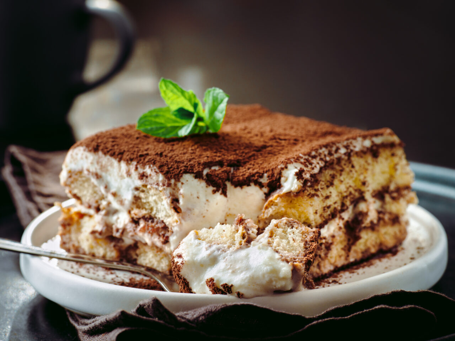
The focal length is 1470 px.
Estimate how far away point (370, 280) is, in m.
0.552
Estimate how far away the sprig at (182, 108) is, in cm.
57.3
